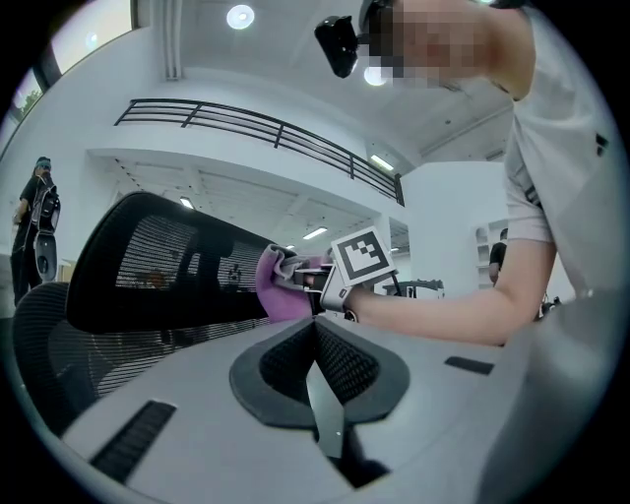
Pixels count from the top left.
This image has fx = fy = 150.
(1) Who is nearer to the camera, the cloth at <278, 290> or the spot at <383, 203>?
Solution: the cloth at <278, 290>
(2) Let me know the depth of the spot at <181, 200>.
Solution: 2.01 meters
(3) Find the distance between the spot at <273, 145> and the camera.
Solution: 1.84 meters
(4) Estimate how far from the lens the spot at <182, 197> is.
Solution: 2.01 meters
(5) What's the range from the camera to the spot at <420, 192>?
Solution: 2.48 meters
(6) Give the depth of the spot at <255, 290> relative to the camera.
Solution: 0.24 meters
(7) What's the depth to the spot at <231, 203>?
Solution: 2.71 meters
